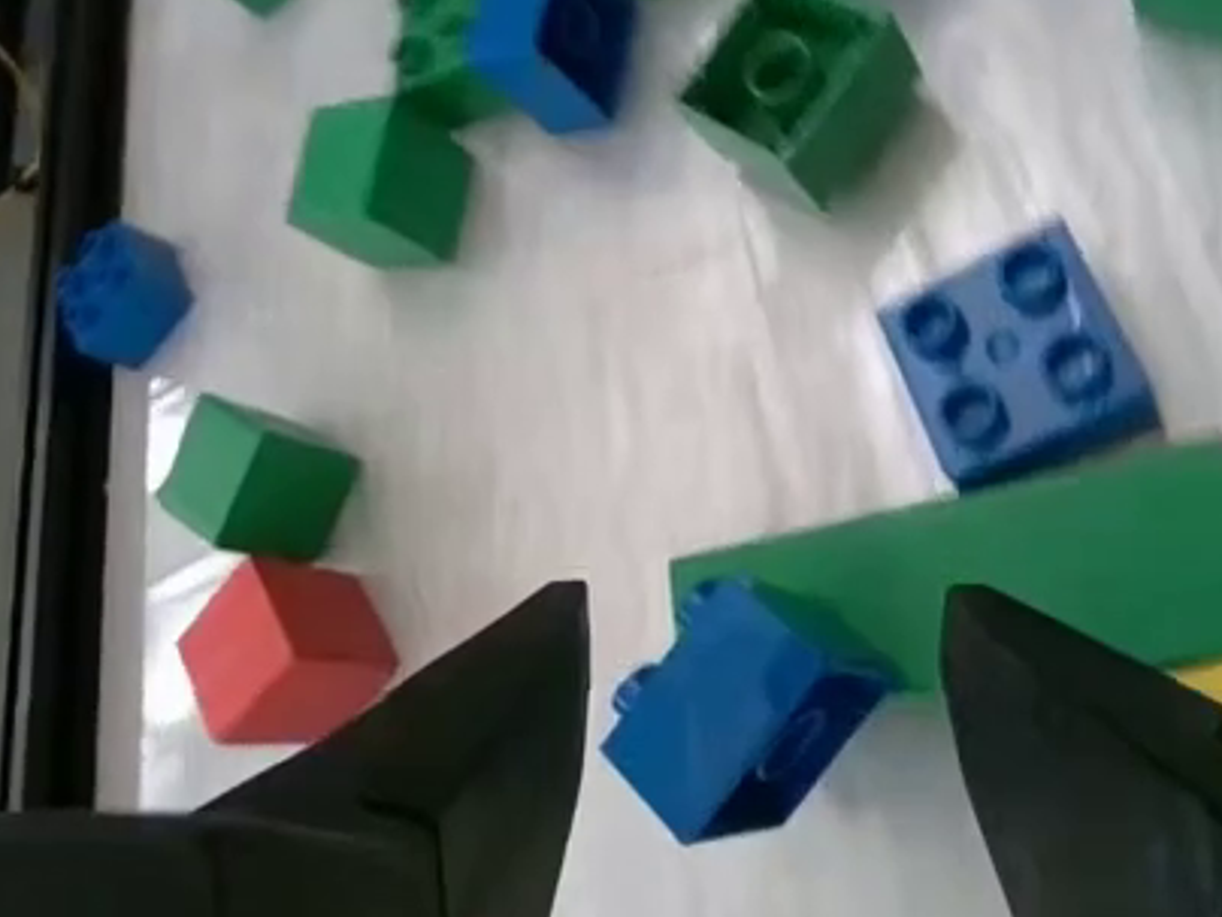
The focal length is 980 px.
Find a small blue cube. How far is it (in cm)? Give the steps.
Location: (733, 709)
Opposite edges: (667, 654), (817, 776)
Span in the image = √((817 − 667)² + (776 − 654)²) = 193 px
Actual span ≈ 2.9 cm
Distance = focal length × actual span / span in the image = 980 × 2.9 / 193 = 14.7 cm
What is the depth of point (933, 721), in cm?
16.1
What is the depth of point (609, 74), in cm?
22.6
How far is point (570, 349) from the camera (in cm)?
21.9
